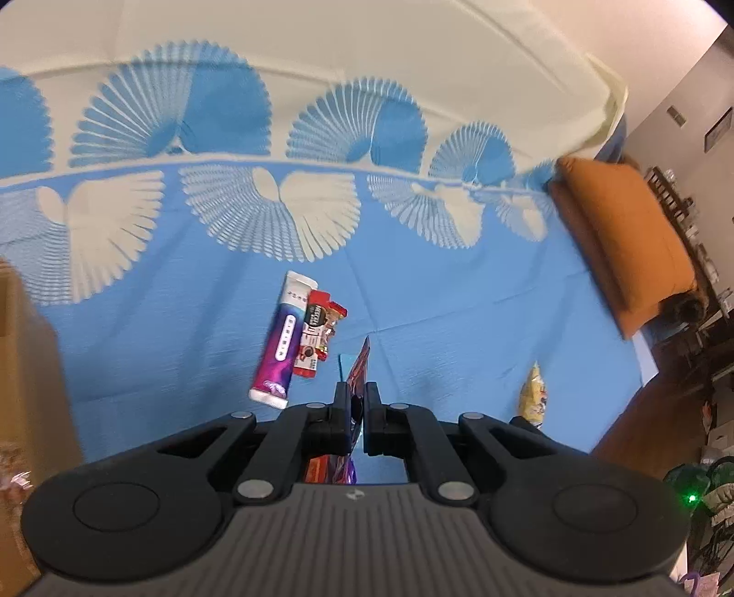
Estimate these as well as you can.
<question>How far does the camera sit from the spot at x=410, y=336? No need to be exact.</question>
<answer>Depth: 45 cm.</answer>
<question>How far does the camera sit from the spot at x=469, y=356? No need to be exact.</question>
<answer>Depth: 47 cm.</answer>
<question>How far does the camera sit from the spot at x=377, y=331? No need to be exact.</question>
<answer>Depth: 43 cm.</answer>
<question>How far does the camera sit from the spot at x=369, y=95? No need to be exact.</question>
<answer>Depth: 45 cm.</answer>
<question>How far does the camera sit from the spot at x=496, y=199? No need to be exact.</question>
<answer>Depth: 72 cm.</answer>
